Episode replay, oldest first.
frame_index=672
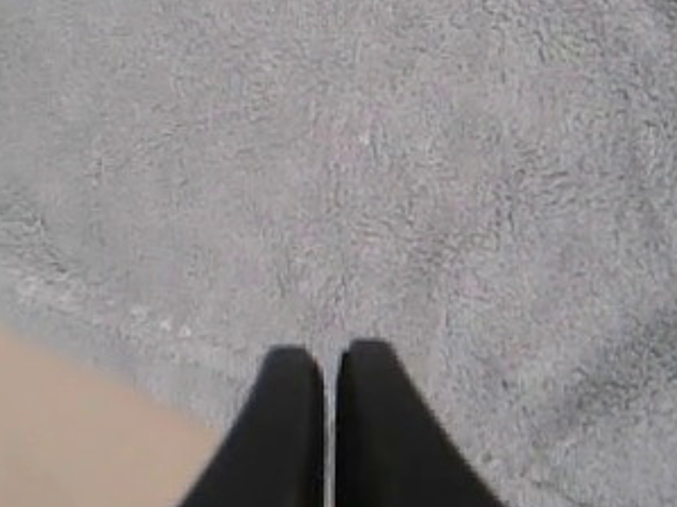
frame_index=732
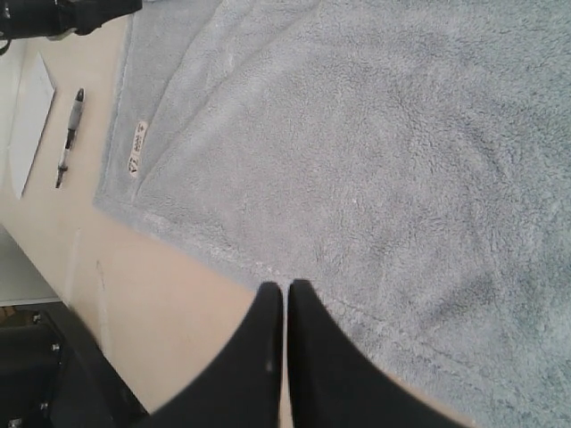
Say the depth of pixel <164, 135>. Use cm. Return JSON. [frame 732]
{"answer_cm": 40.6}

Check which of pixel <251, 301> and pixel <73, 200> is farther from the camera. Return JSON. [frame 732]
{"answer": "pixel <73, 200>"}

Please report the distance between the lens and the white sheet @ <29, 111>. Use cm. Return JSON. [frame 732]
{"answer_cm": 71.8}

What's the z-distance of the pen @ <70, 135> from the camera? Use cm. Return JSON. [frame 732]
{"answer_cm": 57.2}

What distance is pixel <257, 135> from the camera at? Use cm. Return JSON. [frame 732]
{"answer_cm": 31.6}

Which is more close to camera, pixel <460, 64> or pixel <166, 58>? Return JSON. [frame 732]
{"answer": "pixel <460, 64>"}

